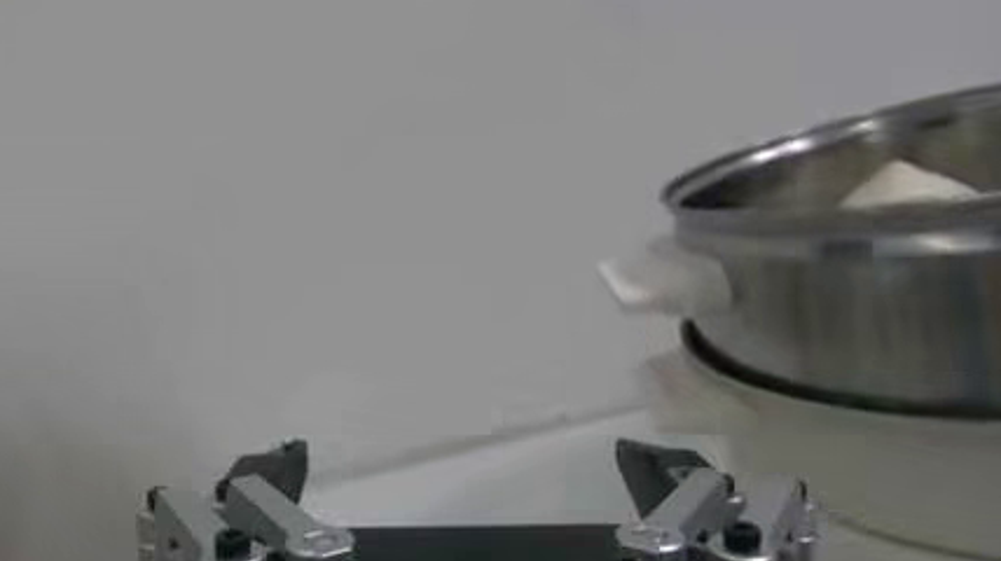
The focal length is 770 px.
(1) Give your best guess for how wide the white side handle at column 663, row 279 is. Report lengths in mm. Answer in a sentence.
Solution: From the image, the width of the white side handle at column 663, row 279 is estimated at 43 millimeters.
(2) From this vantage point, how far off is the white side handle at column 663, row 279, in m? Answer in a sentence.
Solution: Measured from the camera, the white side handle at column 663, row 279 is 0.326 meters away.
